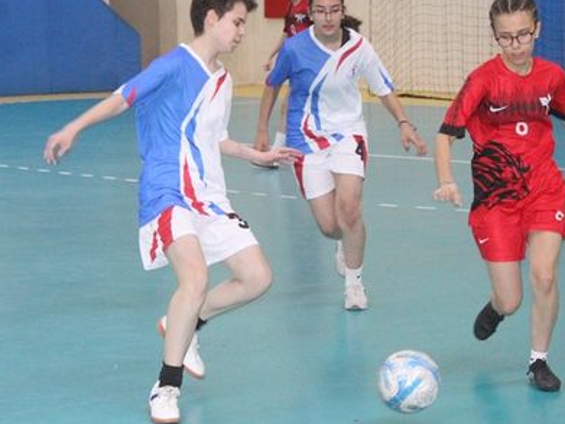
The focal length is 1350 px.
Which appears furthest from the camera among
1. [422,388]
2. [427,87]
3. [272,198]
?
[427,87]

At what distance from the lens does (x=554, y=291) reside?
602 centimetres

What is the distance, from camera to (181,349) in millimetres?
5748

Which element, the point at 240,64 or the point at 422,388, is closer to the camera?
the point at 422,388

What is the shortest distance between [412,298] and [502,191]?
2.14 m

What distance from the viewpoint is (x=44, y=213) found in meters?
12.0

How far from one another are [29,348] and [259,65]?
2506 centimetres

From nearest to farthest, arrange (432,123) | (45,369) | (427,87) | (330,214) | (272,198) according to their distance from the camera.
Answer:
(45,369) → (330,214) → (272,198) → (432,123) → (427,87)

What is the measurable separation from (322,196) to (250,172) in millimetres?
6829

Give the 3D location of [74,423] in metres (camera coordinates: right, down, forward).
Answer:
(-0.89, 0.90, 5.75)

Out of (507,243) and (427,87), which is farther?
(427,87)

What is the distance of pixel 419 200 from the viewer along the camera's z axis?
1232cm

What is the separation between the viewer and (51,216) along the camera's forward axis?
38.7ft

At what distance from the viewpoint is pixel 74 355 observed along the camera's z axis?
6.95 m

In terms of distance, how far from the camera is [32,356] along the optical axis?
693 cm

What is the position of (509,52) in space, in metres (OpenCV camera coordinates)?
(1.01, -0.71, 6.00)

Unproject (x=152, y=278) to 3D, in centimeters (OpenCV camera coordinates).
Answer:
(-87, 44, 897)

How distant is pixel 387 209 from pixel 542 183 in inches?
226

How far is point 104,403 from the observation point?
19.9ft

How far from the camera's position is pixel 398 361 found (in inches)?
222

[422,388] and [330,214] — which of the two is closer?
[422,388]

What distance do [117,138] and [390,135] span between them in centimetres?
387

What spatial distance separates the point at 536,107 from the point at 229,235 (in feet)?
4.95
